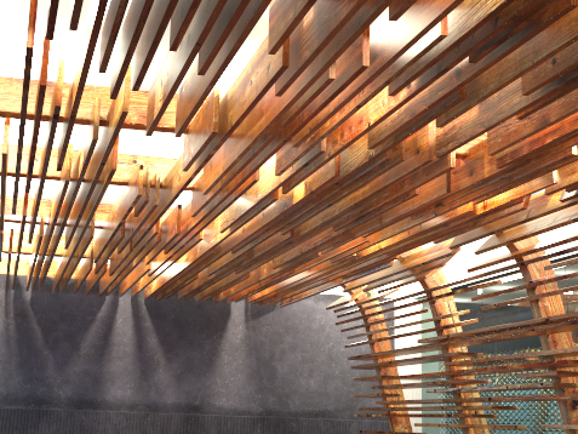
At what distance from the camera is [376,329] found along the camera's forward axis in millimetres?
10342

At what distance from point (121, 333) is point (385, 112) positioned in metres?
7.50

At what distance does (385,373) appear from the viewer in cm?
1029

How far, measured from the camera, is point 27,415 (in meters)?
10.9

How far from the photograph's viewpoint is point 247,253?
831 centimetres

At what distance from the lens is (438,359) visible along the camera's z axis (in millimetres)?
8682

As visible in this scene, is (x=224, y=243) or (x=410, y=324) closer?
(x=224, y=243)

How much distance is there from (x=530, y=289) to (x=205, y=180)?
254cm

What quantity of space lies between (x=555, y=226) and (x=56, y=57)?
3.02 metres

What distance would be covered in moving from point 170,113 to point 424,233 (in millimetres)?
2464

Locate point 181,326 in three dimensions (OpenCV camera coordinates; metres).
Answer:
(-1.16, 1.17, 11.52)

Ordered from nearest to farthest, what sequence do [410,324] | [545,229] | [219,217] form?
[545,229], [219,217], [410,324]

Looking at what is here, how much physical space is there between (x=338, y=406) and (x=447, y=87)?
814 cm

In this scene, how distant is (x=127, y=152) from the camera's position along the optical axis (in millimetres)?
7758

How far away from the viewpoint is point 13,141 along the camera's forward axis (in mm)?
7524

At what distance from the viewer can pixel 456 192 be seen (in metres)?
5.85

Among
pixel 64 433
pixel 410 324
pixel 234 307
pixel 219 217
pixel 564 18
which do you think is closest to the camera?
pixel 564 18

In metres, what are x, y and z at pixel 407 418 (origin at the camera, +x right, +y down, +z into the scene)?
(1.12, 1.90, 10.27)

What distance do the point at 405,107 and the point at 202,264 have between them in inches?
182

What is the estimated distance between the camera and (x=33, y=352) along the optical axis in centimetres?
1106

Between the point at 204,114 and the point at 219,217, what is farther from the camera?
the point at 219,217

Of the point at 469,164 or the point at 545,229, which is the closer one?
the point at 469,164

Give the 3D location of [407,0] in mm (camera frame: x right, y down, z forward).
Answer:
(360, -657, 3199)
